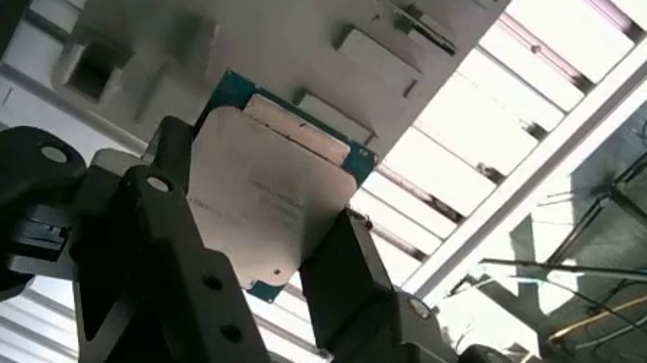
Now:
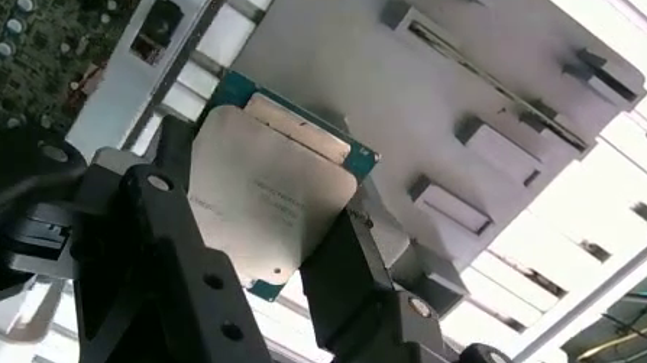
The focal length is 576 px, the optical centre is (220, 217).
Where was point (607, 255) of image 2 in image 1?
[502, 178]
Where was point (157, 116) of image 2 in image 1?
[29, 26]
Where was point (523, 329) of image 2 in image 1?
[425, 258]
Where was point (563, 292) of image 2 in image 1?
[462, 219]
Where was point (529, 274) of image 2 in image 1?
[427, 199]
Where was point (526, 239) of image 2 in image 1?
[417, 160]
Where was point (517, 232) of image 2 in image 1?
[407, 152]
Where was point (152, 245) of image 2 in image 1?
on the gripper
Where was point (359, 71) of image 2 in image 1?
out of view
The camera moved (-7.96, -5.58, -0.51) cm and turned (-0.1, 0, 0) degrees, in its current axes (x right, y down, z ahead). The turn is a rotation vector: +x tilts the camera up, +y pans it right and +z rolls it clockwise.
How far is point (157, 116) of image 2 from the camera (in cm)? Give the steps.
Same point in image 1: (29, 26)
Lens distortion: small
With the camera's turn undone = (29, 26) rotated by (0.1, 0, 0) degrees = (29, 25)
Shift in x = 29 - 157 = -128 px
Pixels from centre = 29 - 220 = -191 px
Depth = (focal length * move right - pixels from centre * move ahead) / shift = (576 * (-7.96) - (-191) * (-0.51)) / (-128) = (-4584.96 - 97.41) / (-128) = -4682.37 / (-128) = 36.6 cm
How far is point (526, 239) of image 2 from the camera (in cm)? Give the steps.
Same point in image 1: (417, 160)
Lens distortion: small
With the camera's turn undone = (417, 160) rotated by (0.1, 0, 0) degrees = (417, 159)
Shift in x = 417 - 526 = -109 px
Pixels from centre = 417 - 220 = 197 px
Depth = (focal length * move right - pixels from centre * move ahead) / shift = (576 * (-7.96) - 197 * (-0.51)) / (-109) = (-4584.96 - (-100.47)) / (-109) = -4484.49 / (-109) = 41.1 cm
